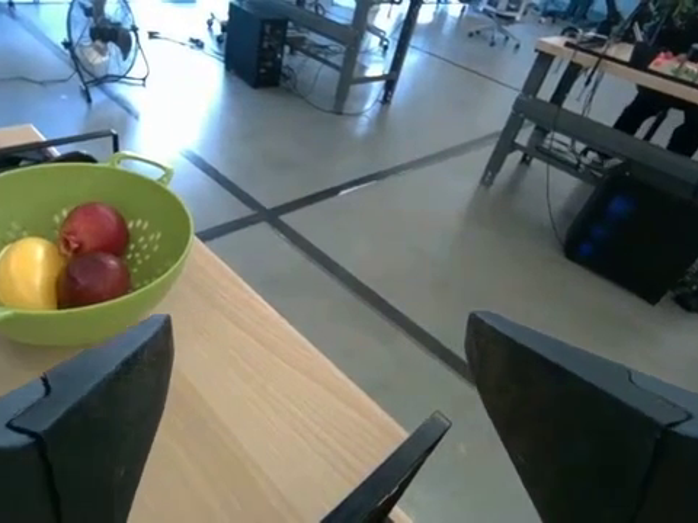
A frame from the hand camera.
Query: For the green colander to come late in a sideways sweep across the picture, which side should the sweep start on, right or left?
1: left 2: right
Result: 2
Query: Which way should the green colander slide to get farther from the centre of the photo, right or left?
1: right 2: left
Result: 2
